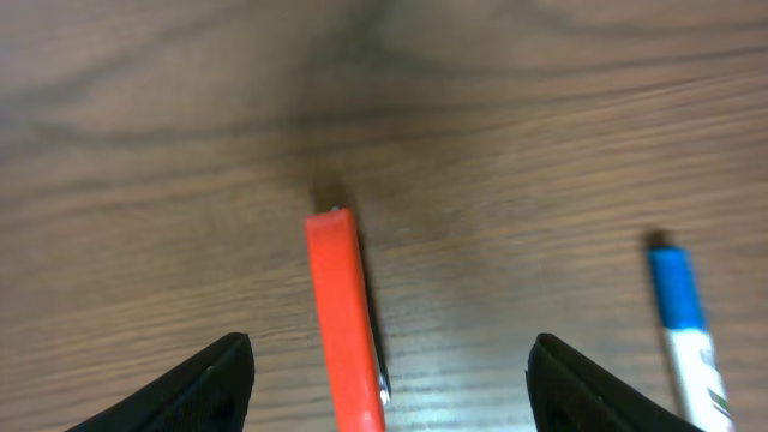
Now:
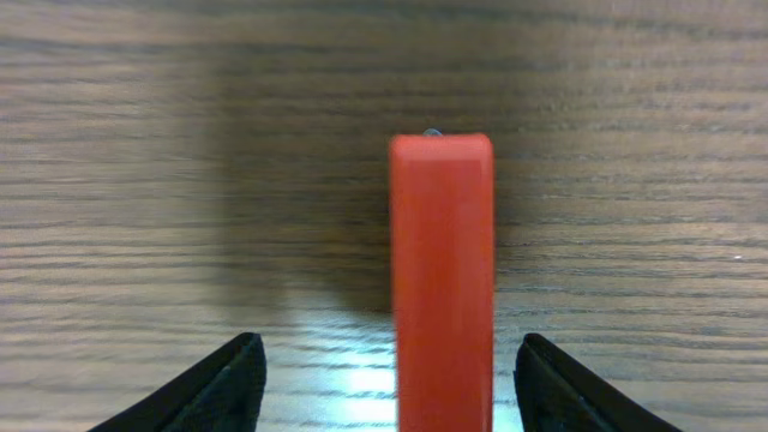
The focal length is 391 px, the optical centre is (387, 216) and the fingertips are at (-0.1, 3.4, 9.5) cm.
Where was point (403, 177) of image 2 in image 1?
[311, 237]
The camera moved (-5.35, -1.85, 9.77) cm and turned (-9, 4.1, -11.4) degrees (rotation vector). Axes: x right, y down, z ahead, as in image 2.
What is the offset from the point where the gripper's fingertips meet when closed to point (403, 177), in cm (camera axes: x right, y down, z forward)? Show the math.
Same point in image 1: (311, 237)
Lens distortion: small
Without the rotation = (311, 237) rotated by (9, -4.1, 11.4) degrees = (284, 157)
Disparity in x = 284 - 403 = -119 px
Pixels from centre = 284 - 387 = -103 px
Depth = (focal length · move right - pixels from centre · move ahead) / disparity = (391 · (-5.35) - (-103) · 9.77) / (-119) = (-2091.85 - (-1006.31)) / (-119) = -1085.54 / (-119) = 9.1 cm
Right of the camera = (x - centre x) · depth / focal length = (403 - 387) · 9.1 / 391 = 0.4 cm
Down from the camera = (y - centre y) · depth / focal length = (177 - 216) · 9.1 / 391 = -0.9 cm
Offset = (right, down, depth) - fingertips = (0.4, -0.9, 9.1) - (-0.1, 3.4, 9.5) = (0.5, -4.3, -0.4) cm
Between the fingers? no
